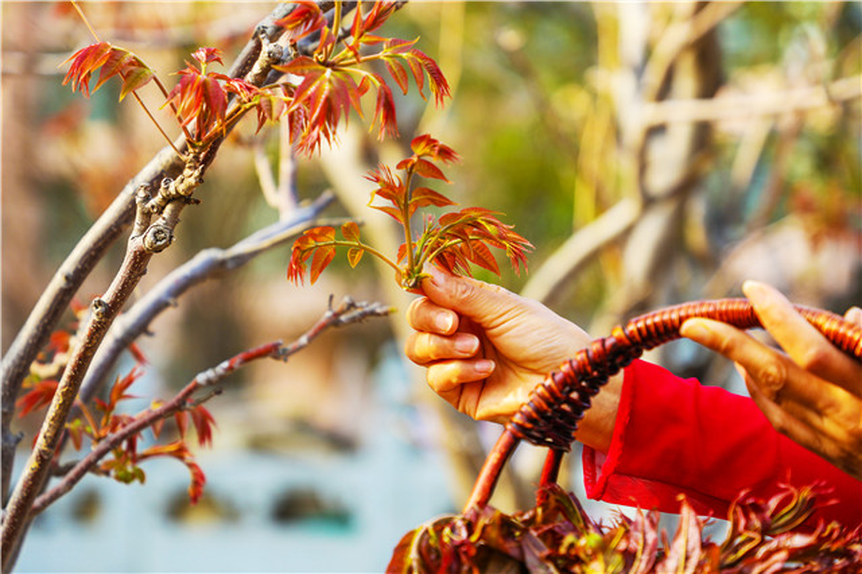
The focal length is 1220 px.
The width across the leaf stem at [407, 221] works out to 0.4 centimeters.
In the real world, the longest dimension of the leaf cluster at [435, 233] is about 16.0 centimeters.
The leaf cluster at [435, 233] has a depth from the camera of 84.5 centimeters.
The leaf stem at [407, 221] appears at a camera distance of 81.9 centimeters.
In the real scene, the leaf stem at [407, 221] and the leaf cluster at [435, 233] are separated by 3.3 centimeters, point to point.
